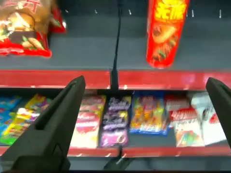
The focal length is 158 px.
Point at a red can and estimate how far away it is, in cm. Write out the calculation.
Location: (165, 31)
Edge pixels: (147, 32), (181, 34)
Apparent size = sqrt((181 - 147)^2 + (34 - 32)^2) = 34 px
Actual size: about 6.6 cm
Distance from the camera = focal length * actual size / apparent size = 158 * 6.6 / 34 = 30.7 cm
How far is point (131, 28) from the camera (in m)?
0.491
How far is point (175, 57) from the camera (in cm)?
37.9
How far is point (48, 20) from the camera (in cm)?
41.3
